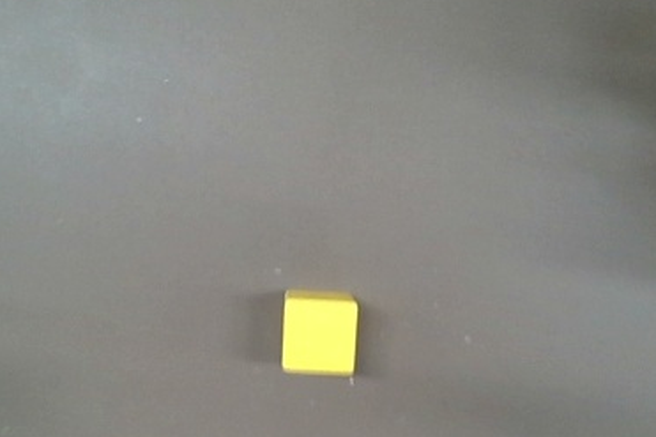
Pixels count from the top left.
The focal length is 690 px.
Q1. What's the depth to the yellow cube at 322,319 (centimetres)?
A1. Roughly 46.4 cm.

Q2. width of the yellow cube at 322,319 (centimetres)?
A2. Roughly 4.9 cm.

